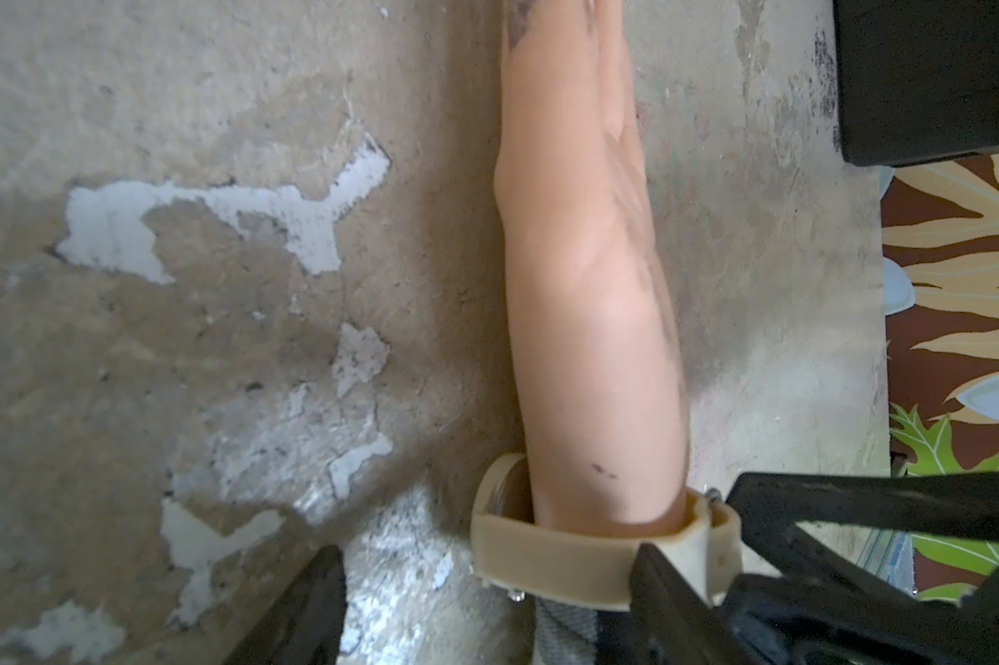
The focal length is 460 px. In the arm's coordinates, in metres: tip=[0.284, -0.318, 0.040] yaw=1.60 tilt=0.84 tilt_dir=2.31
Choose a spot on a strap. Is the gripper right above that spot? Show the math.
Strap: pixel (572, 568)
Where the gripper would land: (419, 527)
Error right in the picture: about 0.013 m
Error up in the picture: about 0.001 m
Picture right, in the arm's axes = (cos(yaw), sin(yaw)) = (cos(1.60), sin(1.60)) = (-0.029, 1.000)
Picture up, in the arm's axes = (-sin(yaw), cos(yaw)) = (-1.000, -0.029)
Move = error right * picture right + error up * picture up = 0.013 * (-0.029, 1.000) + 0.001 * (-1.000, -0.029) = (-0.001, 0.013) m
Target = tip + move = (0.284, -0.318) + (-0.001, 0.013) = (0.283, -0.305) m
Distance to move = sqrt((-0.001)^2 + 0.013^2) = 0.013 m
Lined up (within 0.02 m)? 0.013 < 0.02, so yes
